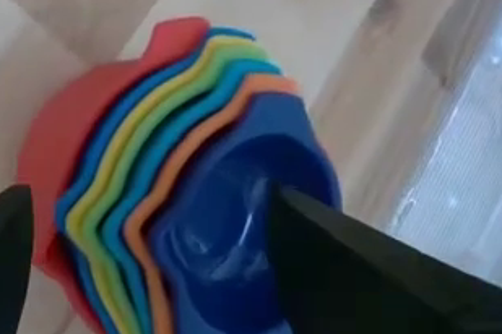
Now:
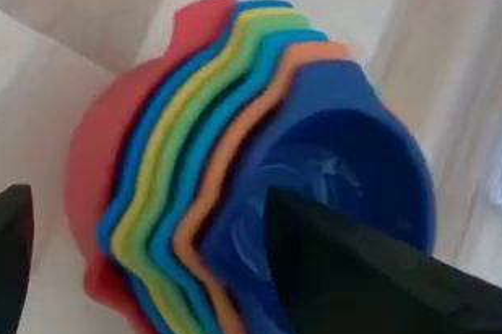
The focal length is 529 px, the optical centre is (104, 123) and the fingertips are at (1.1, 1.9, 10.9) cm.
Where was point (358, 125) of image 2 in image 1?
[293, 152]
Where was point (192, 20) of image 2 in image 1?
[169, 34]
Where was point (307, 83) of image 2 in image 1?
[259, 109]
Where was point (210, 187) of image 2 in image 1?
[163, 185]
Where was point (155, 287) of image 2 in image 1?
[98, 266]
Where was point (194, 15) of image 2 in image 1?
[171, 30]
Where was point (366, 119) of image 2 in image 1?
[301, 148]
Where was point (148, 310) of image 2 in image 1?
[87, 286]
